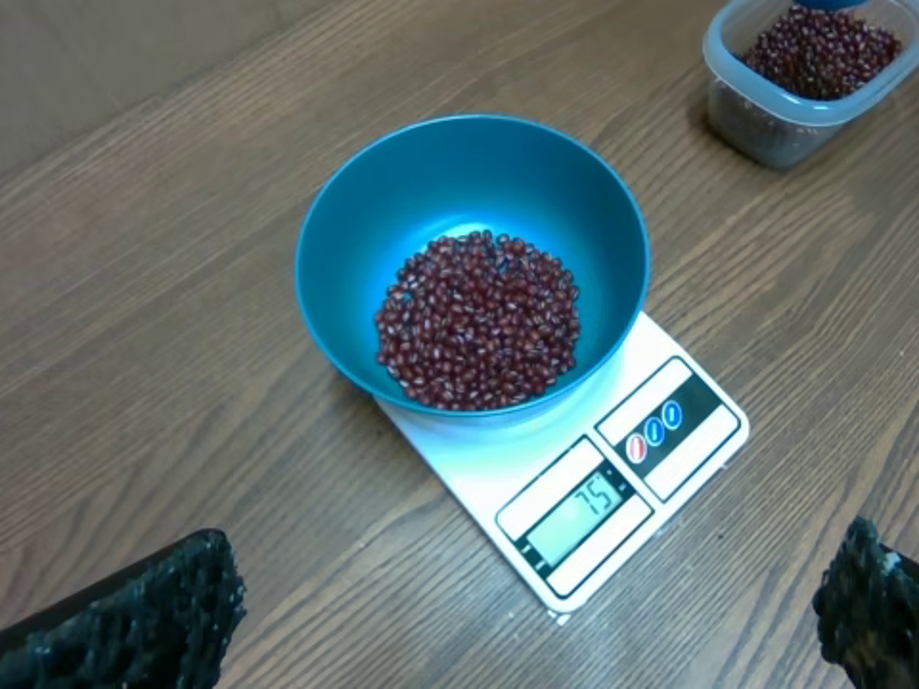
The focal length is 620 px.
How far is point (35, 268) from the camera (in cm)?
40.4
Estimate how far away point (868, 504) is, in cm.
34.9
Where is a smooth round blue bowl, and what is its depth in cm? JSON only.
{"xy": [466, 173], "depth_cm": 35.7}
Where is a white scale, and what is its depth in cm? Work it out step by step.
Pixel: (571, 475)
Endpoints: (469, 514), (672, 339)
Size in pixels = √((672 - 469)² + (514 - 339)²) = 268 px
Physical size ≈ 15.2 cm
Distance from the camera = focal length · physical size / size in pixels = 620 · 15.2 / 268 = 35.2 cm
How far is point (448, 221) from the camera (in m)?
0.374
